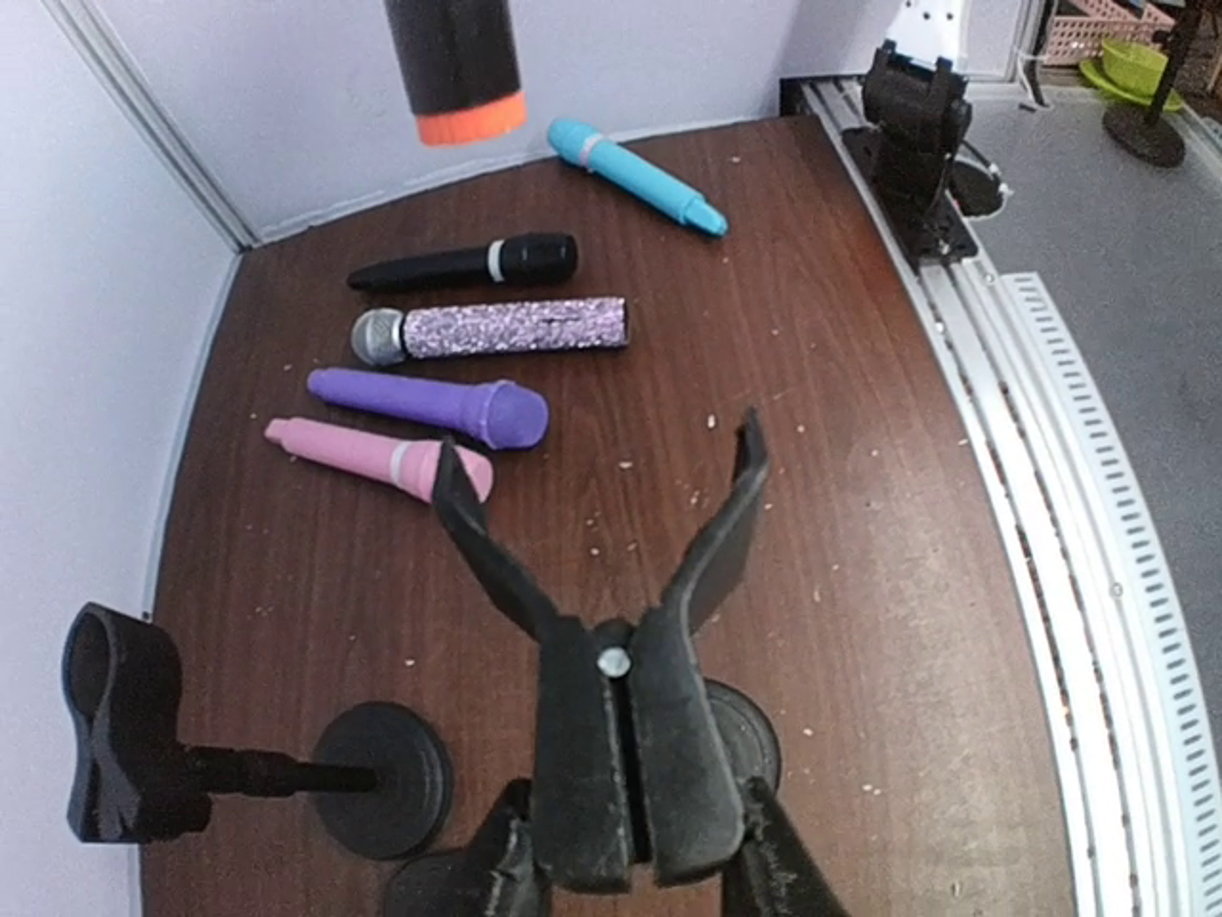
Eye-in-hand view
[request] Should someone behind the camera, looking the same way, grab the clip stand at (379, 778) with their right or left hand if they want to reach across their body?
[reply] right
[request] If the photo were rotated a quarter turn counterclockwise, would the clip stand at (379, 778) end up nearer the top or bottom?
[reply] bottom
